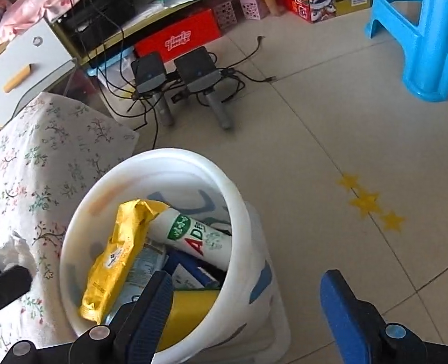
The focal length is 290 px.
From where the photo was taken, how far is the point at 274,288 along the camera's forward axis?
32.9cm

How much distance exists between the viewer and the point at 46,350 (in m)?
0.065

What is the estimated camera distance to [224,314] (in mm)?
168

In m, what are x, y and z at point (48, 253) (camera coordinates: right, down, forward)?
(-0.175, 0.067, 0.240)

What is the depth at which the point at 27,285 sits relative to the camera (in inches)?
5.59

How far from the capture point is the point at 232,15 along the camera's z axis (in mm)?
907

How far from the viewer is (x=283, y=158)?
588 millimetres

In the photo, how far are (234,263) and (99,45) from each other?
0.817 meters

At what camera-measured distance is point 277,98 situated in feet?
2.239

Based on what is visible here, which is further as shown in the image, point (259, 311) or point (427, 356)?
point (259, 311)

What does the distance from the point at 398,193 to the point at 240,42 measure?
0.677m

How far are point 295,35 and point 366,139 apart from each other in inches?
18.14

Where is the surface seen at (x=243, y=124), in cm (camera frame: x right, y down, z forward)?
(4.4, -13.4, 66.9)

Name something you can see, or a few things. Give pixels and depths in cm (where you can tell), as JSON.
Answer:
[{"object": "tissue", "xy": [11, 249]}, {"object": "bin", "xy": [162, 156], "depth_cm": 25.6}, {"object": "yellow wrapper", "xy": [119, 247], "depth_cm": 23.2}, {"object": "white printed bottle", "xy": [195, 241], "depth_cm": 28.8}]

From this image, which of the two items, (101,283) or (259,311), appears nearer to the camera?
(101,283)

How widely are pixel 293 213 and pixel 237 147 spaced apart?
203mm

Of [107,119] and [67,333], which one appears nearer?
[67,333]

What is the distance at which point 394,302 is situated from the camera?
0.380m
